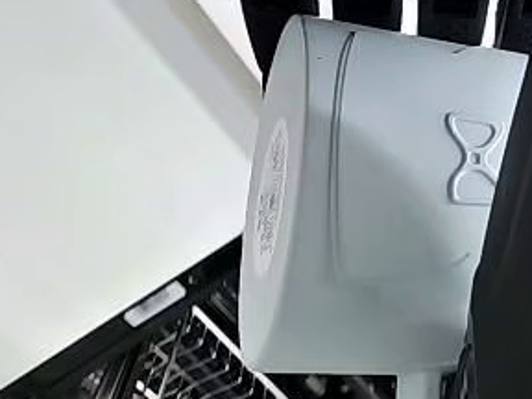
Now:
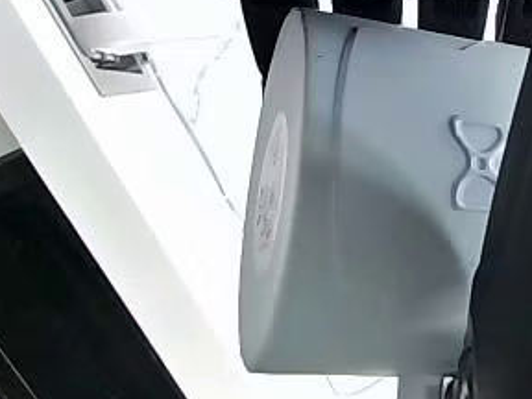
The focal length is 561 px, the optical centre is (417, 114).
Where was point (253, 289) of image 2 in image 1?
on the gripper
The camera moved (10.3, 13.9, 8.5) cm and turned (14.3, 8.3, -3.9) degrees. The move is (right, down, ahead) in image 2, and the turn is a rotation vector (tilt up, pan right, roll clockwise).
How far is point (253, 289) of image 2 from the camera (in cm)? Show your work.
Same point in image 1: it moves with the camera, so can't triangulate
Depth ≈ 10.7 cm
